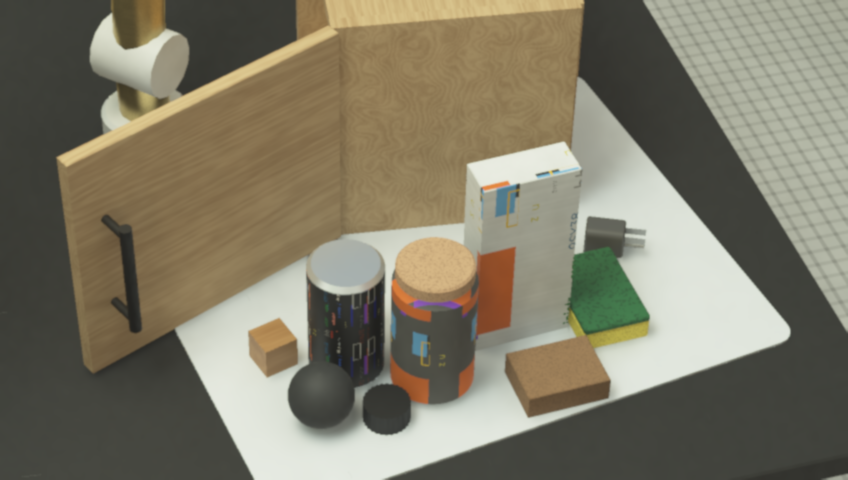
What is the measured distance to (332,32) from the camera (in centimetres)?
175.0

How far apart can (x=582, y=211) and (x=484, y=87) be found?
190 mm

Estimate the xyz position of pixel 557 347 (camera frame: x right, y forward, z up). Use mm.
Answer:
(115, 1781, -93)

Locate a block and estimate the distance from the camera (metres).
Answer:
[273, 347], 1.764 metres

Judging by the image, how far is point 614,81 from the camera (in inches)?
82.57

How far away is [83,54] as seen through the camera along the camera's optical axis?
2.112 meters

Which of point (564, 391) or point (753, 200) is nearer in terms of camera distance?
point (564, 391)

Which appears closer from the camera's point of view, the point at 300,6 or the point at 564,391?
the point at 564,391

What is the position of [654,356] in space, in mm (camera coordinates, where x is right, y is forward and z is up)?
(202, 1810, -102)

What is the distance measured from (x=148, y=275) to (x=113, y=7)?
29.4 cm

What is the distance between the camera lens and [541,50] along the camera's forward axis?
71.13 inches

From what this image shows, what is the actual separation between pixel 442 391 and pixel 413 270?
0.400 ft

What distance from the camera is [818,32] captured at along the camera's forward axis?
3.635 m

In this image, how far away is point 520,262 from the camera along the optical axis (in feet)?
5.757

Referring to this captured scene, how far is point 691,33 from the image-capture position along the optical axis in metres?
3.626

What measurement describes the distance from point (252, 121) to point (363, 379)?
23.9 centimetres

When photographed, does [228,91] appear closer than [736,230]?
Yes

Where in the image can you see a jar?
(434, 320)

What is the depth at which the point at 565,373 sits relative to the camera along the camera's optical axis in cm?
175.8
